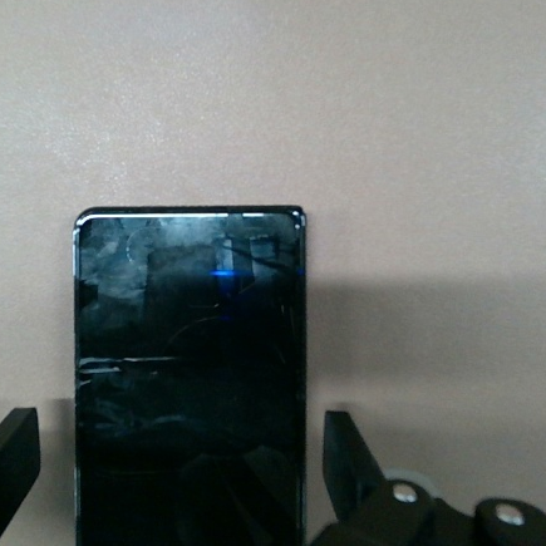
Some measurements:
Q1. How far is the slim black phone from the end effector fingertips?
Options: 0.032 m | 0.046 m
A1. 0.032 m

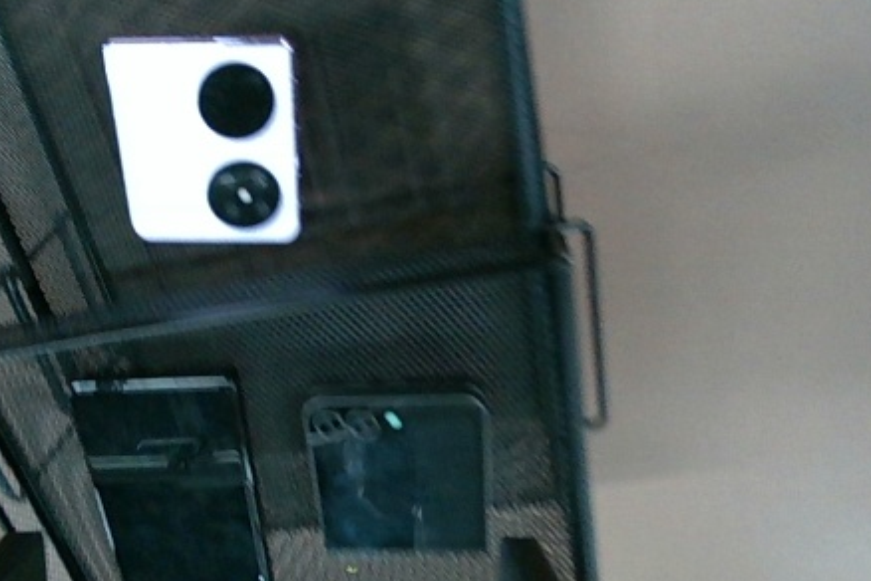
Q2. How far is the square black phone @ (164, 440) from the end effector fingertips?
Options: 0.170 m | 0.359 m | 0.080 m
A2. 0.170 m

